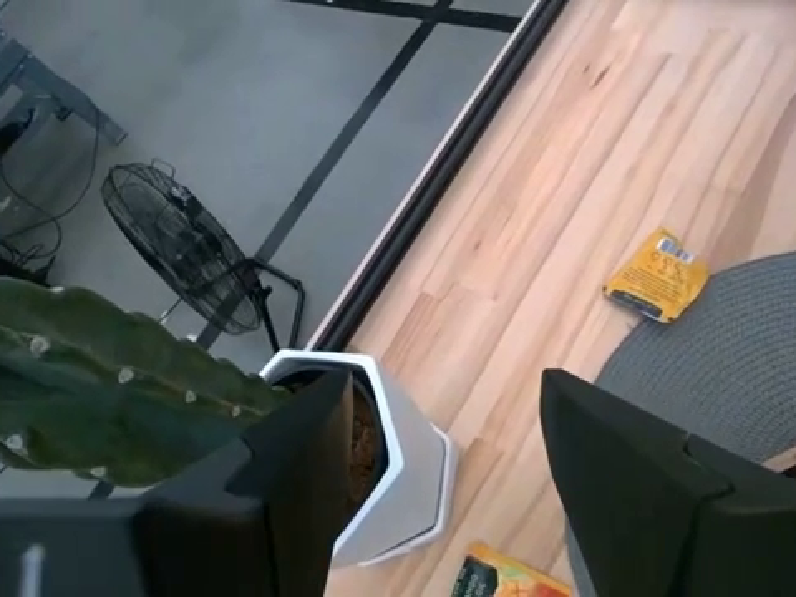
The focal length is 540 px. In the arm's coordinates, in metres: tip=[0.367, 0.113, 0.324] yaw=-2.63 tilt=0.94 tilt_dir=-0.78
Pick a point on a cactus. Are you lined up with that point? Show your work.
Cactus: at (48, 373)
Spot straight below the gripper: (581, 557)
Offset right in the image ≈ -0.125 m
Offset up in the image ≈ 0.024 m
Image right, in the arm's axes = (cos(yaw), sin(yaw)) = (cos(-2.63), sin(-2.63)) = (-0.872, -0.490)
Image up, in the arm's axes = (-sin(yaw), cos(yaw)) = (0.490, -0.872)
Move = offset right * image right + offset up * image up = -0.125 * (-0.872, -0.490) + 0.024 * (0.490, -0.872) = (0.121, 0.040) m
New position = tip + move = (0.367, 0.113) + (0.121, 0.040) = (0.488, 0.153) m
Distance to move = sqrt(0.121^2 + 0.040^2) = 0.127 m
Lined up (within 0.02 m)? 0.127 >= 0.02, so no
